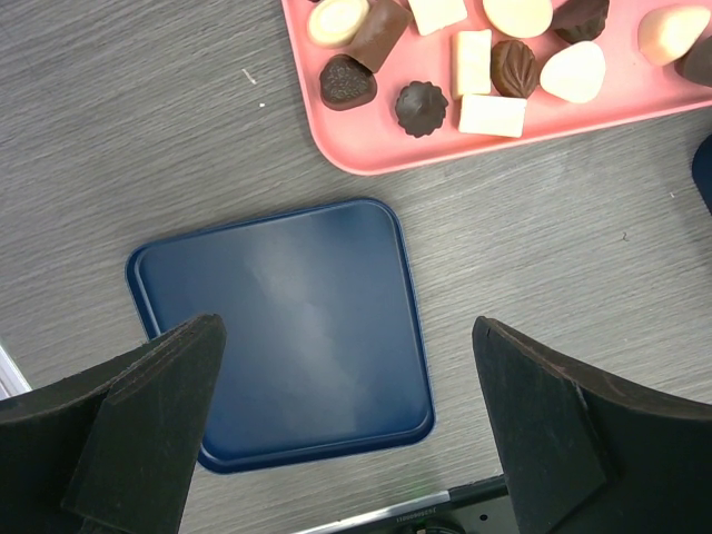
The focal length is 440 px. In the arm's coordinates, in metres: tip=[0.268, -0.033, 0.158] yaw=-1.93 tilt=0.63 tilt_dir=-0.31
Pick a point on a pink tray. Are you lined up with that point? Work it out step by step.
Pink tray: at (362, 139)
Spot straight below the gripper: (356, 242)
Gap right in the picture ≈ 0.003 m
Gap up in the picture ≈ 0.065 m
Picture right, in the arm's axes = (cos(yaw), sin(yaw)) = (cos(-1.93), sin(-1.93)) = (-0.352, -0.936)
Picture up, in the arm's axes = (-sin(yaw), cos(yaw)) = (0.936, -0.352)
Move = gap right × picture right + gap up × picture up = 0.003 × (-0.352, -0.936) + 0.065 × (0.936, -0.352) = (0.060, -0.026) m
Goal = tip + move = (0.268, -0.033) + (0.060, -0.026) = (0.328, -0.059) m
Distance to move = √(0.060² + (-0.026)²) = 0.065 m
Lined up (within 0.02 m)? 0.065 ≥ 0.02, so no
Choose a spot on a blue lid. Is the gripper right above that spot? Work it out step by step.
Blue lid: at (323, 378)
Spot straight below the gripper: (356, 242)
Gap right in the picture ≈ -0.025 m
Gap up in the picture ≈ -0.102 m
Picture right, in the arm's axes = (cos(yaw), sin(yaw)) = (cos(-1.93), sin(-1.93)) = (-0.352, -0.936)
Picture up, in the arm's axes = (-sin(yaw), cos(yaw)) = (0.936, -0.352)
Move = gap right × picture right + gap up × picture up = -0.025 × (-0.352, -0.936) + (-0.102) × (0.936, -0.352) = (-0.087, 0.059) m
Goal = tip + move = (0.268, -0.033) + (-0.087, 0.059) = (0.181, 0.026) m
Distance to move = √((-0.087)² + 0.059²) = 0.105 m
Lined up (within 0.02 m)? 0.105 ≥ 0.02, so no
